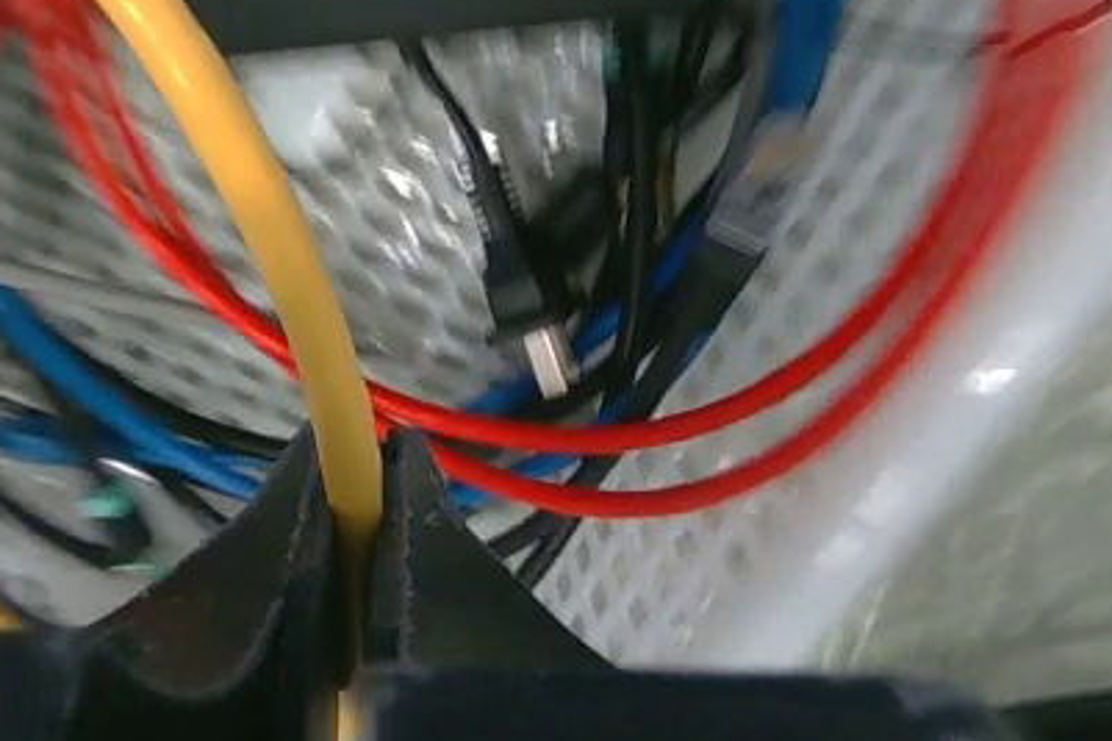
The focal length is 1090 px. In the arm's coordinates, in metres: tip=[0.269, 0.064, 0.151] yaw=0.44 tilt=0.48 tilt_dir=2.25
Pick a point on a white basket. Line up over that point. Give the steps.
White basket: at (744, 584)
Going straight down, the gripper lands at: (461, 190)
Offset right in the picture ~ 0.063 m
Offset up in the picture ~ -0.050 m
Picture right, in the arm's axes = (cos(yaw), sin(yaw)) = (cos(0.44), sin(0.44)) = (0.905, 0.426)
Picture up, in the arm's axes = (-sin(yaw), cos(yaw)) = (-0.426, 0.905)
Move = offset right * picture right + offset up * picture up = 0.063 * (0.905, 0.426) + (-0.050) * (-0.426, 0.905) = (0.078, -0.018) m
Goal = tip + move = (0.269, 0.064) + (0.078, -0.018) = (0.347, 0.046) m
Distance to move = sqrt(0.078**2 + (-0.018)**2) = 0.080 m
Lined up before moving (within 0.02 m)? 0.080 >= 0.02, so no
